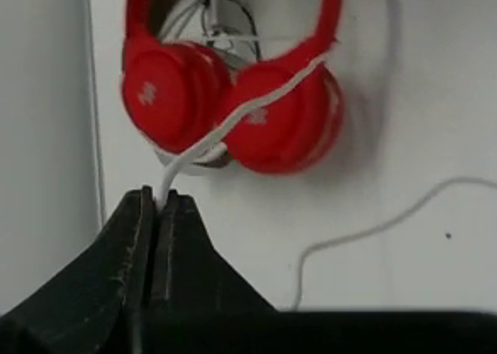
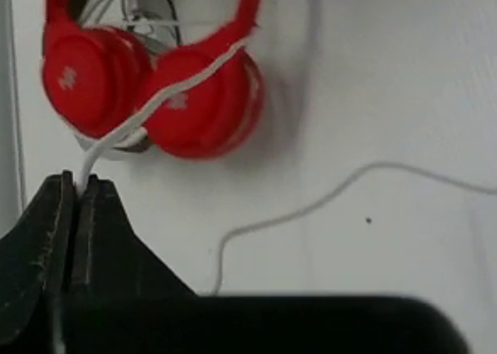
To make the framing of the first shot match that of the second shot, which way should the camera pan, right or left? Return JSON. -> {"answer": "right"}
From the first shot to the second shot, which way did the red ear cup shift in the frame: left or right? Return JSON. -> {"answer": "left"}
